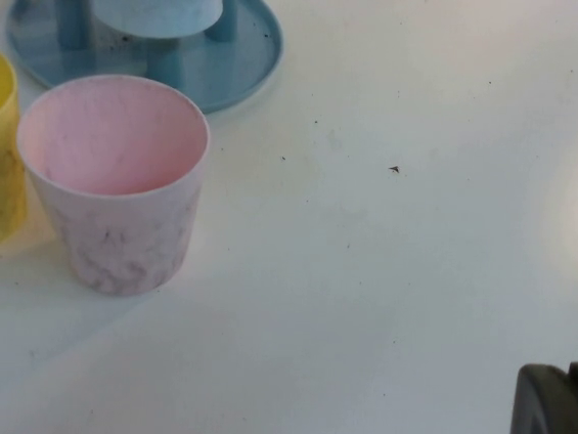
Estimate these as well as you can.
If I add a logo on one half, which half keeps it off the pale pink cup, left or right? Right.
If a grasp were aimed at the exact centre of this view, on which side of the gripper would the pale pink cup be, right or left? Left.
